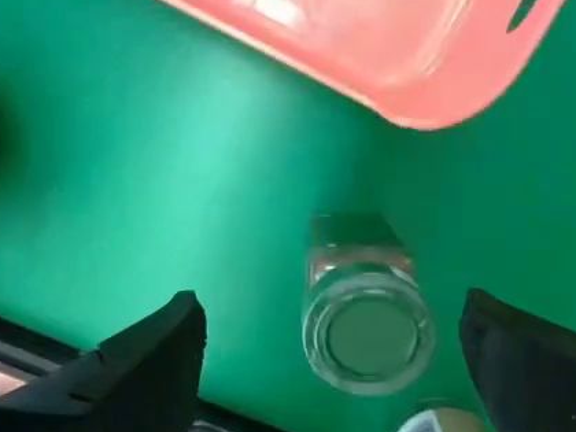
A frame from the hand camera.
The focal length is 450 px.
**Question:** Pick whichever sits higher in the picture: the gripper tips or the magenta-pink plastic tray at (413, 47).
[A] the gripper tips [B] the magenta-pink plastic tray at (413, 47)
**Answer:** B

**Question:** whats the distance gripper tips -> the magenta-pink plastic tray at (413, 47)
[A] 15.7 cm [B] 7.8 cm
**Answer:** A

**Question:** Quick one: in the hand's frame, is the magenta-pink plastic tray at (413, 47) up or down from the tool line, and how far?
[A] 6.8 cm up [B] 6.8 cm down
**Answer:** A

